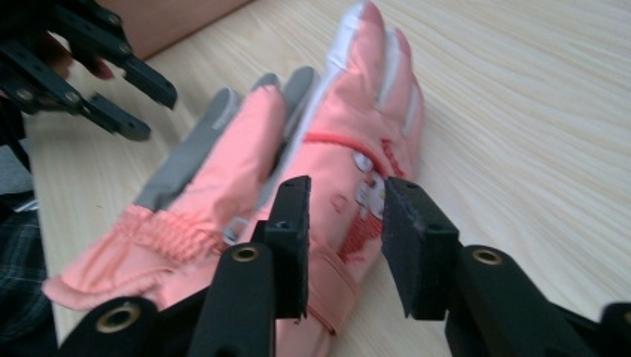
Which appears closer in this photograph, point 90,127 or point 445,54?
point 445,54

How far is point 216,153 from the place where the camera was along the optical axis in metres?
0.195

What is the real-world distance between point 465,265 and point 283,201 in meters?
0.045

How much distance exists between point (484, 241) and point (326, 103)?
4.77 inches

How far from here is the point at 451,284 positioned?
0.074 m

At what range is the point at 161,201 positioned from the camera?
19.6 cm

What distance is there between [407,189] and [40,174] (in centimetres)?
33.2

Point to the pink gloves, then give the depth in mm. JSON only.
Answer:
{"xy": [331, 179], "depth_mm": 156}

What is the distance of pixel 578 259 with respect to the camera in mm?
174

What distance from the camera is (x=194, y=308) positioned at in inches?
2.52

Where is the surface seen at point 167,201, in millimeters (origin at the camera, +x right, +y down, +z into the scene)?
(-90, 14, 197)

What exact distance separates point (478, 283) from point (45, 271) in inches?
15.13

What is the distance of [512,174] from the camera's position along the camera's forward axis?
206 millimetres

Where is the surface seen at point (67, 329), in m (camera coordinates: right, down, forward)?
(-0.158, 0.097, 0.205)

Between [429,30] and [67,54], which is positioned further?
[429,30]

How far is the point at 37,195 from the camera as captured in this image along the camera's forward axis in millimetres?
273

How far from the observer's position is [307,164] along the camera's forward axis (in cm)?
15.9

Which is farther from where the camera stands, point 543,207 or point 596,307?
point 543,207
